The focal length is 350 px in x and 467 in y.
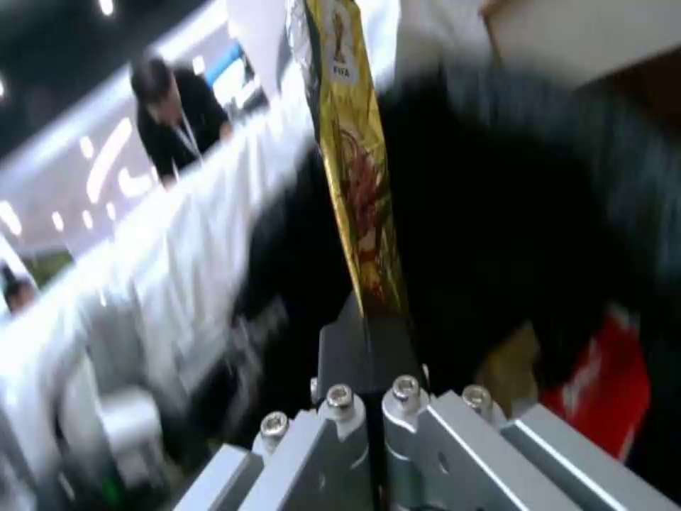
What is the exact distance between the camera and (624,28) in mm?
457

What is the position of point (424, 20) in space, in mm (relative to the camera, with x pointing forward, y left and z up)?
(567, -136, 282)

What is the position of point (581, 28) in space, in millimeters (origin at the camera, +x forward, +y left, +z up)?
(503, -350, 243)

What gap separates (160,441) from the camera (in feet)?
0.729

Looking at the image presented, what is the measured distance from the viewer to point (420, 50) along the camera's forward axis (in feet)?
1.850

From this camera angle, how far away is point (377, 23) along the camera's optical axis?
0.578 m

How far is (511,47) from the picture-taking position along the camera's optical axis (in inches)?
24.34

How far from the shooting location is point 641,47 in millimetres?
451

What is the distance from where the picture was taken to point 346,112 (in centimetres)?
11.8

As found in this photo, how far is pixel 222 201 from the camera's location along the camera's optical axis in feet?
2.174

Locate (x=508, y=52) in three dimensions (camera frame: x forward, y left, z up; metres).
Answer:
(0.624, -0.302, 0.268)

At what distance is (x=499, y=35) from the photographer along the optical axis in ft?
2.058
